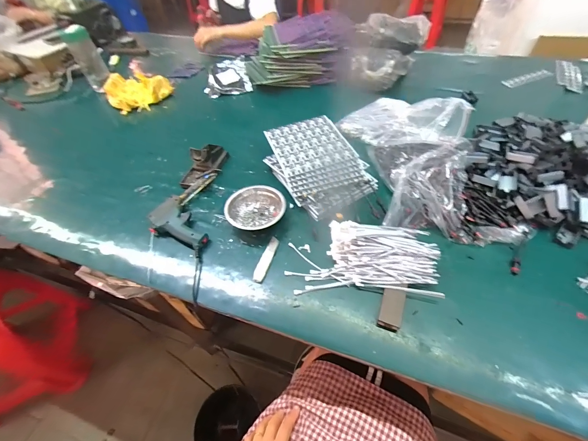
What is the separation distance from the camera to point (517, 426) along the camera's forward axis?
834 millimetres

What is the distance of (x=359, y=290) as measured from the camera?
0.501 metres

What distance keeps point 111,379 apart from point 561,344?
1326mm

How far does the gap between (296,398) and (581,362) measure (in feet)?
1.477

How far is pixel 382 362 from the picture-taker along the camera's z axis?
0.435m

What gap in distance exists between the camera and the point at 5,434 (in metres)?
0.937

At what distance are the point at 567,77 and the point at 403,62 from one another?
0.509m

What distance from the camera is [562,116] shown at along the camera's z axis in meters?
0.927

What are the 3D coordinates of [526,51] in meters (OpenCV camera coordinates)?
(1.430, -1.040, 1.716)

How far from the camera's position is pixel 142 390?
40.20 inches

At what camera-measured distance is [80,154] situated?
1395 mm

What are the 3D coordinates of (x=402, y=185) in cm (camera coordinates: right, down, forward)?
(20.4, -6.6, 52.5)

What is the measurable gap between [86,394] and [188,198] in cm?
93.9

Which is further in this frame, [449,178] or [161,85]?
[161,85]

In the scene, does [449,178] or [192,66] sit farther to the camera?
[192,66]

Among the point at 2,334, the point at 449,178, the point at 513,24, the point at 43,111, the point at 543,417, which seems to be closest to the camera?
the point at 543,417

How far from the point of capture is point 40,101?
1.041 m

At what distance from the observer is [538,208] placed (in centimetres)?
56.5

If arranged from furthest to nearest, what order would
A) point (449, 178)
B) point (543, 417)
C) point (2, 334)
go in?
point (2, 334) > point (449, 178) > point (543, 417)

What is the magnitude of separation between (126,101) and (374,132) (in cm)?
81.0

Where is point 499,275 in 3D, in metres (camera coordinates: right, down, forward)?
(0.375, 0.100, 0.509)

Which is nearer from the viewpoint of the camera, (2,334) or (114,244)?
(114,244)

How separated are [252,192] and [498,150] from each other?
0.609 meters
